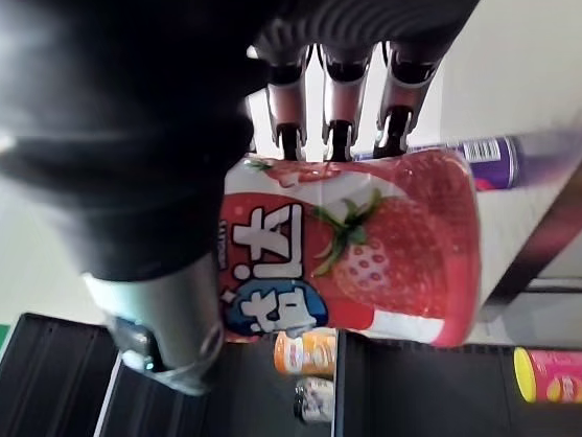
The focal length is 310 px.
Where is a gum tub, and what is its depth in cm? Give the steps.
Position in the image: (352, 250)
Edges: (349, 162), (349, 329)
Apparent size = 329 - 162 = 167 px
Real size ≈ 5.5 cm
Distance from the camera = focal length · real size / apparent size = 310 · 5.5 / 167 = 10.2 cm
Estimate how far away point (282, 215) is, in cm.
10.0
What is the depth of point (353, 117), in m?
0.15
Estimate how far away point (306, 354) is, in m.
0.66
